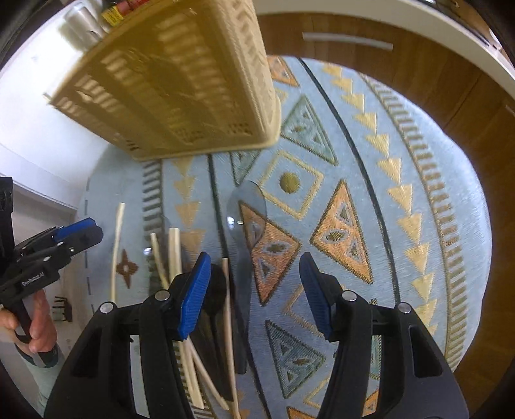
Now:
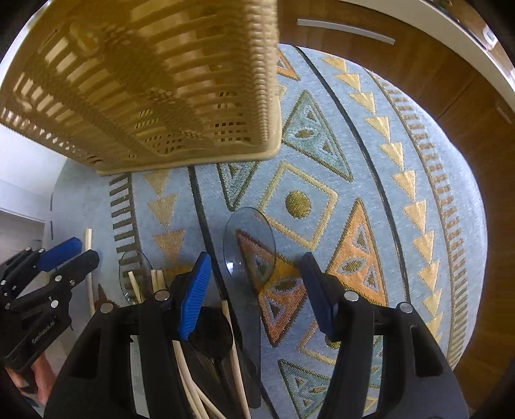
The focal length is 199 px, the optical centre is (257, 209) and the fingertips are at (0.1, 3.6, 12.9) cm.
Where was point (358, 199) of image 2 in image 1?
[342, 180]
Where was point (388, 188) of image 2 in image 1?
[371, 172]
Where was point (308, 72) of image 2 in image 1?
[307, 79]
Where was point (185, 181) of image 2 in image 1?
[204, 165]
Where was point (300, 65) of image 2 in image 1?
[301, 74]
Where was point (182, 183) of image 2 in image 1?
[202, 167]
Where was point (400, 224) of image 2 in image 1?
[383, 204]
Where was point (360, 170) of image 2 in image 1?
[346, 157]
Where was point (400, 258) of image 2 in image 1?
[384, 235]
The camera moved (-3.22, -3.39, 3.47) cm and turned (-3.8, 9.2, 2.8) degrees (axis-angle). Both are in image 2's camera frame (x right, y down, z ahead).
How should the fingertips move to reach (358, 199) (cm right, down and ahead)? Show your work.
Same point in image 1: (342, 180)
Lens distortion: small
With the camera's turn undone = (342, 180) rotated by (3.8, -9.2, -2.8) degrees = (305, 165)
Shift in x = 305 − 358 = -53 px
Pixels from centre = 305 − 257 = 48 px
Depth = (focal length × move right − pixels from centre × move ahead) / shift = (199 × (-3.22) − 48 × 3.47) / (-53) = (-640.78 − 166.56) / (-53) = -807.34 / (-53) = 15.2 cm
Right of the camera ≈ 8.6 cm
Down from the camera ≈ -0.8 cm
From the fingertips = (right, down, depth) − fingertips = (8.6, -0.8, 15.2) − (0.1, 3.6, 12.9) = (8.5, -4.4, 2.3) cm
Between the fingers? no
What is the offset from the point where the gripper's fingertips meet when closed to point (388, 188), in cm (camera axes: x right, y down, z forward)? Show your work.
Same point in image 1: (371, 172)
Lens distortion: too large to triangulate
Depth by eye ≈ 14.4 cm
Right of the camera ≈ 11.4 cm
Down from the camera ≈ -1.8 cm
From the fingertips = (right, down, depth) − fingertips = (11.4, -1.8, 14.4) − (0.1, 3.6, 12.9) = (11.3, -5.4, 1.5) cm
Between the fingers? no
